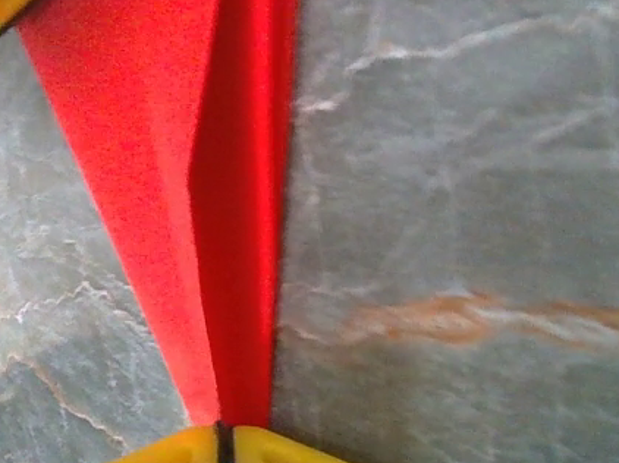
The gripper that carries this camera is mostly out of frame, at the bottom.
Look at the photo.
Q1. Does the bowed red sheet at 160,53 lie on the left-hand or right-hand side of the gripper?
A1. The answer is left.

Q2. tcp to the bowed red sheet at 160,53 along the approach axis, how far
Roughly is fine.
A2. Around 1 inch to go.

